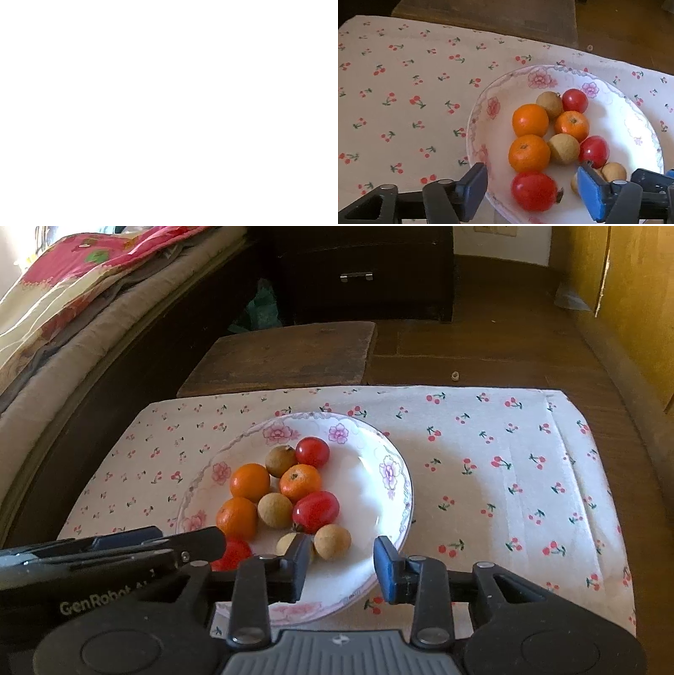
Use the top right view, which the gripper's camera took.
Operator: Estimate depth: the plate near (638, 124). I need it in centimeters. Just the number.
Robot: 26.6
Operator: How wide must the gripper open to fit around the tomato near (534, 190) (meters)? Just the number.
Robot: 0.035
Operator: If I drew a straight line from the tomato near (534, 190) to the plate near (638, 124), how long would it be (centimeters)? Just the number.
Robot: 14.0
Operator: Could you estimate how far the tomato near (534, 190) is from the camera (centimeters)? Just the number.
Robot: 19.2
